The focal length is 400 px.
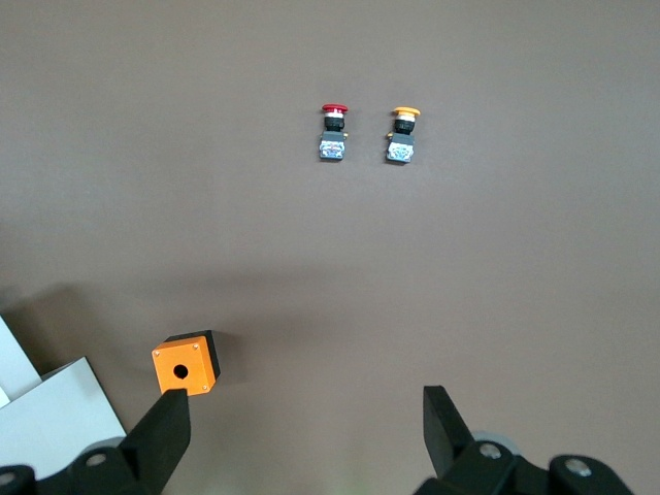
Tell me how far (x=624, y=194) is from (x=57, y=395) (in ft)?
2.947

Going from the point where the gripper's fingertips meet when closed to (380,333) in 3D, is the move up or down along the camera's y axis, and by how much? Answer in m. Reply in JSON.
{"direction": "down", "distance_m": 0.077}

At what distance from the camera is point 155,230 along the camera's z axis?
62.4cm

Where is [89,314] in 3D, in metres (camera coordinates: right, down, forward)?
(-0.393, 0.105, 0.639)

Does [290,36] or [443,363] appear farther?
[443,363]

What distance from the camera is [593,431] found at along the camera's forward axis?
669mm

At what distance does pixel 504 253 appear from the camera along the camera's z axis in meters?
0.632

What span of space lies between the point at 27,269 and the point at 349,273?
0.513 meters

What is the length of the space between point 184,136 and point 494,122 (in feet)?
1.559

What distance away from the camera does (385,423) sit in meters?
0.665

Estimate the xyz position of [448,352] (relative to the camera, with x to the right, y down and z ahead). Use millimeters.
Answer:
(189, 168, 651)

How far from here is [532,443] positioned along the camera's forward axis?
67.1 cm

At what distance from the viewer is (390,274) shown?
0.635 m

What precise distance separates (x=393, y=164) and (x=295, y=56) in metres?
0.218

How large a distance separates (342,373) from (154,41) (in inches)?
23.26

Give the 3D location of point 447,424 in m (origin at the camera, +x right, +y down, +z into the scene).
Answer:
(0.035, 0.053, 0.121)

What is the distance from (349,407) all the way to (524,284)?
1.148ft

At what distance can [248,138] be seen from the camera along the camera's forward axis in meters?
0.608

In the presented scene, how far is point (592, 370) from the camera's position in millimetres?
656

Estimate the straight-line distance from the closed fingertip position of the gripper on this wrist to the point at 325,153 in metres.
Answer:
0.466

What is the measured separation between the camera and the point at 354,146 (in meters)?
0.611

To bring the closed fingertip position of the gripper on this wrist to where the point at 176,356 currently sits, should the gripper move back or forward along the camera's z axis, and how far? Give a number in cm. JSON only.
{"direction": "forward", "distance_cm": 41.7}

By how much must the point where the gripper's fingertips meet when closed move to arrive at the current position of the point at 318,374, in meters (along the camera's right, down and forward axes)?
(-0.013, 0.147, 0.491)

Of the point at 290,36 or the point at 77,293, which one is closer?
the point at 290,36

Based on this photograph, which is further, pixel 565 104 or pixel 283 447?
pixel 283 447
